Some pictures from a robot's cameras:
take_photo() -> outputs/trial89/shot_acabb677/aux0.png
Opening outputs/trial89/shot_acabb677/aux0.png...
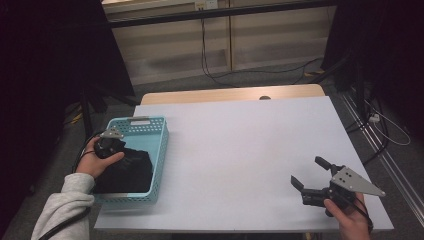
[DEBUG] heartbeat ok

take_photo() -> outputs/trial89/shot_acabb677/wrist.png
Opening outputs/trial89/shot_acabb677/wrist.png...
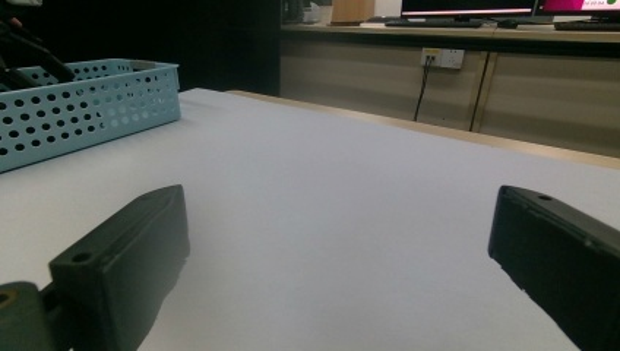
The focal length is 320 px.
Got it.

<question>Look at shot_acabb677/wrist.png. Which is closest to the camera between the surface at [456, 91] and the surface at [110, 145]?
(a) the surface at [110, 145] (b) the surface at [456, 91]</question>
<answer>(a) the surface at [110, 145]</answer>
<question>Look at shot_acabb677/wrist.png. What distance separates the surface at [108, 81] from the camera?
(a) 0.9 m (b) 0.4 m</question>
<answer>(b) 0.4 m</answer>
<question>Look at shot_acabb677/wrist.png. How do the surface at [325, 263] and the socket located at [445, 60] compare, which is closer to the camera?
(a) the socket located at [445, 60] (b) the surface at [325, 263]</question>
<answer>(b) the surface at [325, 263]</answer>
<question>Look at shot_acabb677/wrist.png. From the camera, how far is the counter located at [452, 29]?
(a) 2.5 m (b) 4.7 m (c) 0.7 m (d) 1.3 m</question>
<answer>(d) 1.3 m</answer>
